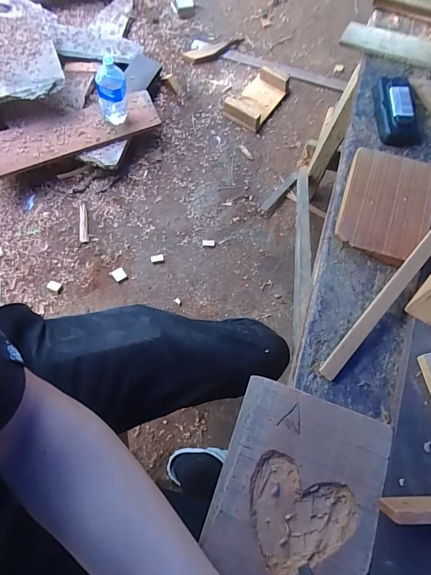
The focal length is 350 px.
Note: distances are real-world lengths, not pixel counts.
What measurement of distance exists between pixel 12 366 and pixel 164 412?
11.26 inches

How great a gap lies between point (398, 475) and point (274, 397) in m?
0.14

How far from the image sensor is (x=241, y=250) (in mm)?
1189

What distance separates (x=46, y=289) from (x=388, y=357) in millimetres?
1021

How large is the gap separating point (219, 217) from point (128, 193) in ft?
1.09

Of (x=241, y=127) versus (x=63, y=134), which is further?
(x=241, y=127)

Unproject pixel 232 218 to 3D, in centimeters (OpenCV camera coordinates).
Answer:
(5.8, -23.9, 121.2)

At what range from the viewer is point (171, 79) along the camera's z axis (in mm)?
1376

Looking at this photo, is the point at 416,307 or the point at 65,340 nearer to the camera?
the point at 416,307

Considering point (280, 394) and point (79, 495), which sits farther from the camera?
point (280, 394)

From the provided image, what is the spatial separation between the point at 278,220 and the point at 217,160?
324 mm

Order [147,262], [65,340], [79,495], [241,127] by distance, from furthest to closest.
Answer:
[241,127]
[147,262]
[65,340]
[79,495]

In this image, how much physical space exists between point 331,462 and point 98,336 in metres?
0.32

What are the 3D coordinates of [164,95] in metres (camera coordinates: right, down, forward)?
(-0.195, -0.736, 1.343)

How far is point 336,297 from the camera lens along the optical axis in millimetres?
425

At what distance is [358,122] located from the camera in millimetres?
506

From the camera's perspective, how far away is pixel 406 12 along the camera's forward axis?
1.821ft

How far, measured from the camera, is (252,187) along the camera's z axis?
4.108 feet

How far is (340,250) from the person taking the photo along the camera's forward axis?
0.45m

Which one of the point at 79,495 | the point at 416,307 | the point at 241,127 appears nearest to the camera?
the point at 79,495

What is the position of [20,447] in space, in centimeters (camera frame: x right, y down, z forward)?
(-15.1, 12.3, 27.8)

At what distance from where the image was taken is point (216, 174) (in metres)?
1.27

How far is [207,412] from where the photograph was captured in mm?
1012
